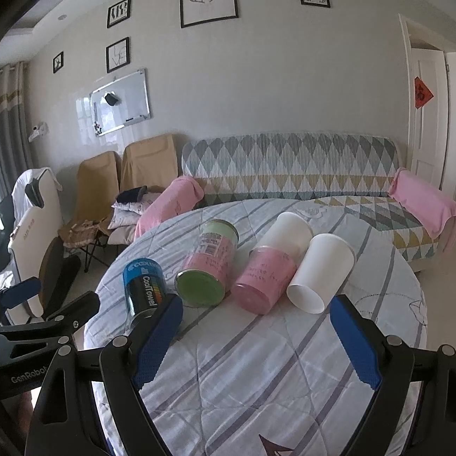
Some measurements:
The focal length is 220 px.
If the white paper cup @ [328, 262] swapped spots with whatever lies at the centre of the frame, would the white paper cup @ [328, 262] head right or left?
(a) right (b) left
Answer: (b) left
If you counted objects on each side of the photo's vertical midline, which side's count, left or right, would leave out the white paper cup @ [328, 262]?
(a) right (b) left
Answer: (b) left
